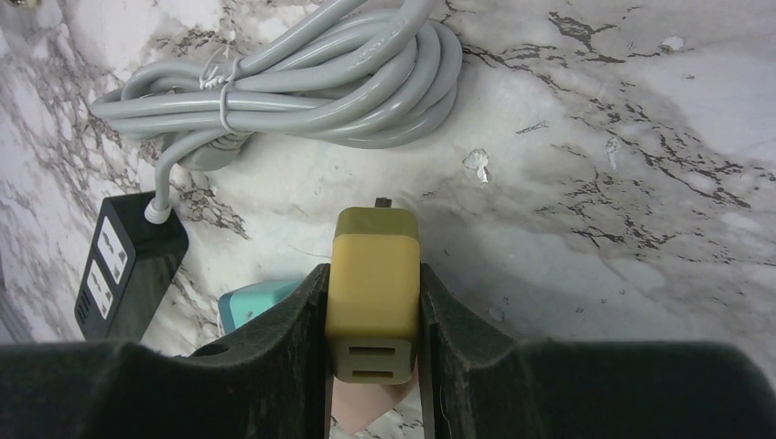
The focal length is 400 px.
The black power strip sits on which side of the fingers, left or right?
Left
Quick one: is the teal plug @ (249, 301) leftward of the tool tip?
Yep
Give the along-axis distance from the fingertip plane to the teal plug @ (249, 301). In mm, please.
7 mm
How much does the wrist need to advance for the fingertips to be even with the black power strip? In mm, please.
56 mm
Estimate depth: the yellow plug @ (372, 308). In mm, please.
115 mm
